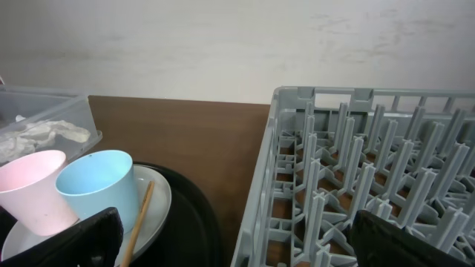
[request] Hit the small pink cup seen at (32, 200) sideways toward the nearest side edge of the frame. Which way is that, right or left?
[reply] left
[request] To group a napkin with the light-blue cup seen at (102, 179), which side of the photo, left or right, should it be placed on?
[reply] left
